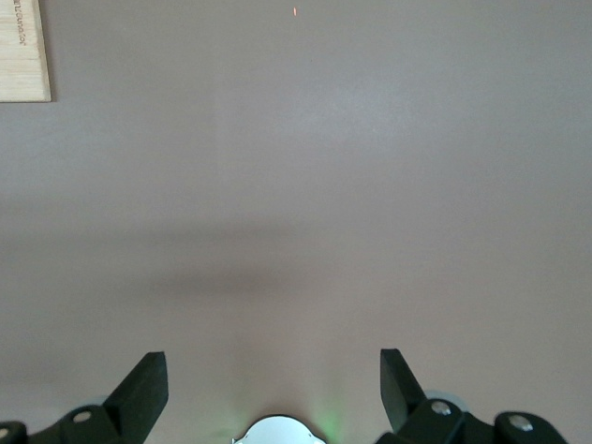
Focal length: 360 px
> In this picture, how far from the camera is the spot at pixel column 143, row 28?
About 600 millimetres
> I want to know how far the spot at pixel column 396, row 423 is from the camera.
About 126 millimetres
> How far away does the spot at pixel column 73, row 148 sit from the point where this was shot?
About 636 millimetres
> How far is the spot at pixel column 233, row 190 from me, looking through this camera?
About 643 millimetres
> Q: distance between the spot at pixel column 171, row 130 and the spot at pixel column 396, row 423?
About 606 millimetres
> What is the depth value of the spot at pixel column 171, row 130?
About 628 millimetres
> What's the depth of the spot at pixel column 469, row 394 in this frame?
About 702 millimetres
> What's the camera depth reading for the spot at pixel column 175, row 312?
About 686 millimetres
